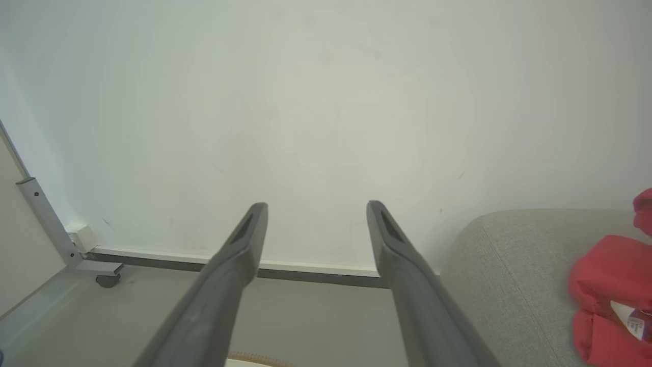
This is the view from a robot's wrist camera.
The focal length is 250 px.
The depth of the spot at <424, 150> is 52.3cm.
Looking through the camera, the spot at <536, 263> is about 31.9cm away.
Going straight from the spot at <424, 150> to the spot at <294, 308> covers 51.8cm.
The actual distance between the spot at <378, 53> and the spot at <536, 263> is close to 41.6cm.
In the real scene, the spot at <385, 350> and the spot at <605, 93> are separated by 65.7cm, point to point.
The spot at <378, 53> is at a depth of 46.7cm.
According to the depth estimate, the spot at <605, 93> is 42.2cm from the camera.
